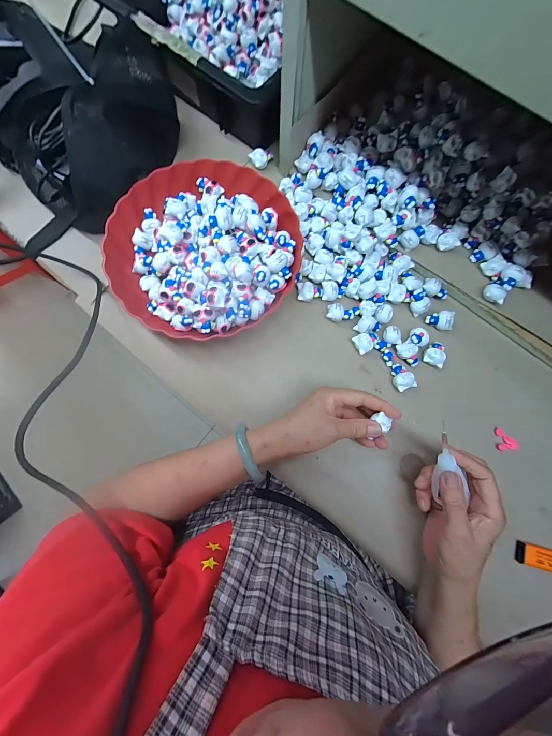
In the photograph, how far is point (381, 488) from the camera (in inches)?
14.54

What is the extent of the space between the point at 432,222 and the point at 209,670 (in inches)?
20.44

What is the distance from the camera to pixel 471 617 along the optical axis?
297 millimetres

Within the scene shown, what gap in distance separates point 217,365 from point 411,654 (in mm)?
340

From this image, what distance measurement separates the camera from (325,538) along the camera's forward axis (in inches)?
12.61

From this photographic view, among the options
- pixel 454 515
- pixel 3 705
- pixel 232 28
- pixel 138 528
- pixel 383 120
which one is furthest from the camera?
pixel 232 28

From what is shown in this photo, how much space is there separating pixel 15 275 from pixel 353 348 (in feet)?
4.46

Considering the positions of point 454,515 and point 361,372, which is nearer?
point 454,515

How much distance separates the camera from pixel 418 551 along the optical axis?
349 mm

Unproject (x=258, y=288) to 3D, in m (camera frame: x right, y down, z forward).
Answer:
(-0.022, -0.101, 0.372)

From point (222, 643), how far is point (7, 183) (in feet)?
2.12

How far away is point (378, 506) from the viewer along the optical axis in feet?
1.21

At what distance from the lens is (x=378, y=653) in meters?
0.22

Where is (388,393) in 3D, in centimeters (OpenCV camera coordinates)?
(14.6, 3.3, 38.3)

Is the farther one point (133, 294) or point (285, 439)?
point (133, 294)

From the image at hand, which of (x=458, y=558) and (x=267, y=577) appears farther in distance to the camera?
(x=458, y=558)

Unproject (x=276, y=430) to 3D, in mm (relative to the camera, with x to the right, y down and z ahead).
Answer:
(1, 67, 315)

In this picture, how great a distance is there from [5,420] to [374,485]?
149.8 centimetres

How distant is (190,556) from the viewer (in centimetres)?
24.5

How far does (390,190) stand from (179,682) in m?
0.51

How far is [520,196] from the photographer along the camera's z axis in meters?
0.38

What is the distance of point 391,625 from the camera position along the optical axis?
265 mm

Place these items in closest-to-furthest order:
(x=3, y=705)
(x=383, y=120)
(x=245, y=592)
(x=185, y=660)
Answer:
1. (x=3, y=705)
2. (x=185, y=660)
3. (x=245, y=592)
4. (x=383, y=120)
